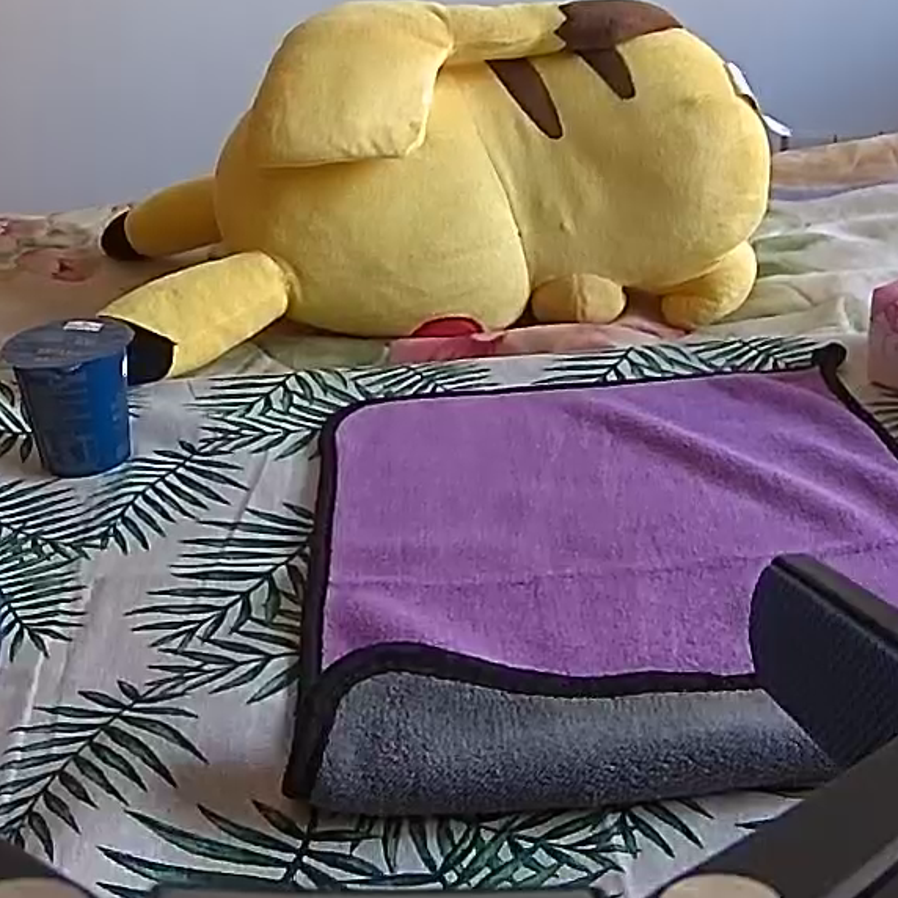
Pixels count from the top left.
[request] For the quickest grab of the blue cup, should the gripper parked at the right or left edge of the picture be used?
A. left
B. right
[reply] A
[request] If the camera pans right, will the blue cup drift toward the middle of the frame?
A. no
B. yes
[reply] A
